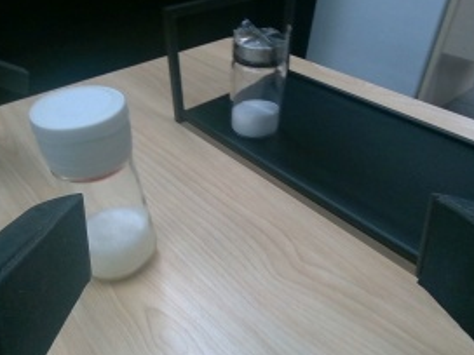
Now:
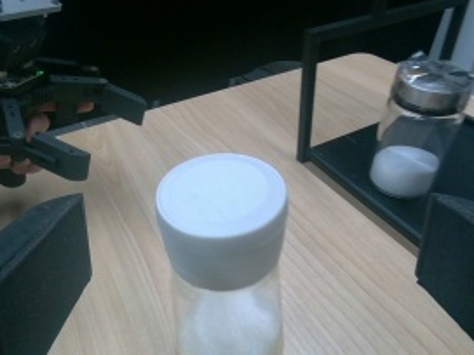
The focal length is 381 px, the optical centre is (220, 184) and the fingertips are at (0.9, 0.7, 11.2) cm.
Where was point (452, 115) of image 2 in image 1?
[276, 67]
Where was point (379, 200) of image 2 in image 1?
[238, 143]
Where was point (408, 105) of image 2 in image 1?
[243, 61]
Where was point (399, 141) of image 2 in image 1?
[248, 95]
